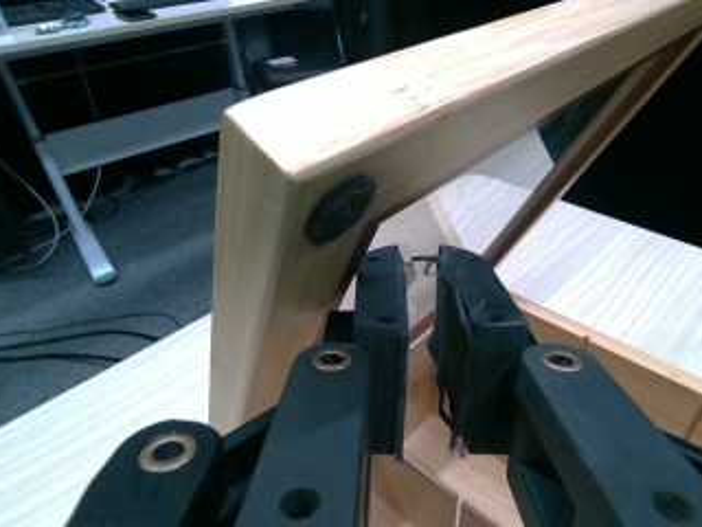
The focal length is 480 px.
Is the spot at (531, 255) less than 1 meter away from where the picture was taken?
Yes.
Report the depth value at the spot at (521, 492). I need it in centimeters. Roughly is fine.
7 centimeters.
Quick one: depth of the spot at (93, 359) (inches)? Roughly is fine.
53 inches.
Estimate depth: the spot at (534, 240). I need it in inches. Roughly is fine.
20 inches.
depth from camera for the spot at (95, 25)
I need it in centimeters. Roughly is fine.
132 centimeters.
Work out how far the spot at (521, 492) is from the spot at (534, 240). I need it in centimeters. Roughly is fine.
48 centimeters.
